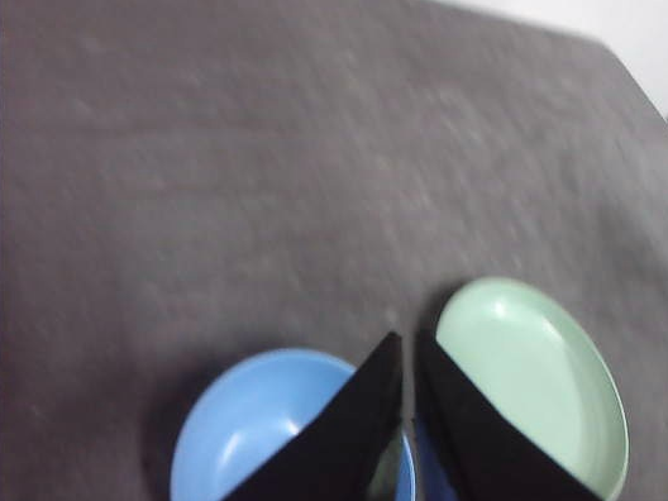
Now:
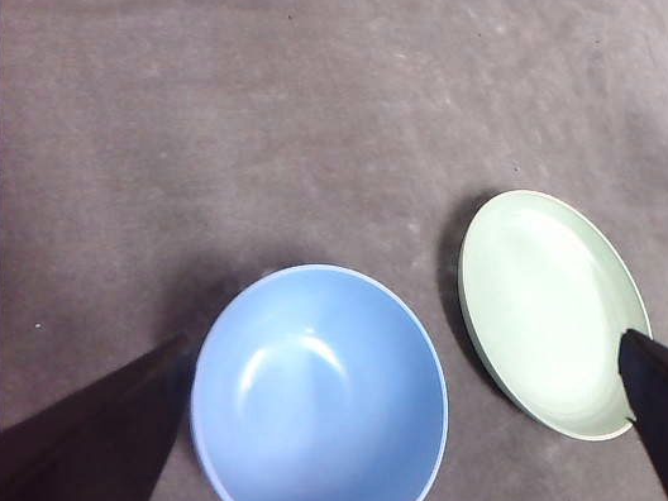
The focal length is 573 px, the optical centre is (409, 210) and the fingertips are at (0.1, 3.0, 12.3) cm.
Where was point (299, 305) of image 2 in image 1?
[276, 390]
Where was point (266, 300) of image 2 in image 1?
[244, 385]
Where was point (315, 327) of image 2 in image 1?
[291, 412]
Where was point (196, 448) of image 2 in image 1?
out of view
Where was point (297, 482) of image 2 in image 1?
out of view
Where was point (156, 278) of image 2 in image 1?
[145, 366]
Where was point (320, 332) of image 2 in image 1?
[295, 417]
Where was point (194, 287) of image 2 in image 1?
[179, 374]
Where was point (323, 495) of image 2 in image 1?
out of view
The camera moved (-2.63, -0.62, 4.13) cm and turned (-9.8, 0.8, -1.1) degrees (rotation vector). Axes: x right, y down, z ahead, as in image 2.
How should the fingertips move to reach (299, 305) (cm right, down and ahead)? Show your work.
Same point in image 1: (276, 390)
Lens distortion: small
With the camera's turn undone = (276, 390) rotated by (9.8, -0.8, 1.1) degrees = (270, 285)
Parallax in x = 270 − 299 = -29 px
Pixels from centre = 270 − 409 = -139 px
Depth = (focal length × move right − pixels from centre × move ahead) / parallax = (573 × (-2.63) − (-139) × 4.13) / (-29) = (-1506.99 − (-574.07)) / (-29) = -932.92 / (-29) = 32.2 cm
Right of the camera = (x − centre x) × depth / focal length = (299 − 409) × 32.2 / 573 = -6.2 cm
Down from the camera = (y − centre y) × depth / focal length = (305 − 210) × 32.2 / 573 = 5.3 cm
Offset = (right, down, depth) − fingertips = (-6.2, 5.3, 32.2) − (0.1, 3.0, 12.3) = (-6.3, 2.3, 19.9) cm
Is that point where the fingertips would close? no
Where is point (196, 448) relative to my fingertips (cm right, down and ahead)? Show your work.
Same point in image 1: out of view, so can't triangulate
Depth ≈ 25.1 cm
Right of the camera ≈ -9.2 cm
Down from the camera ≈ 10.3 cm
Offset = (right, down, depth) − fingertips = (-9.2, 10.3, 25.1) − (0.1, 3.0, 12.3) = (-9.3, 7.3, 12.8) cm
Is that point where the fingertips would close? no
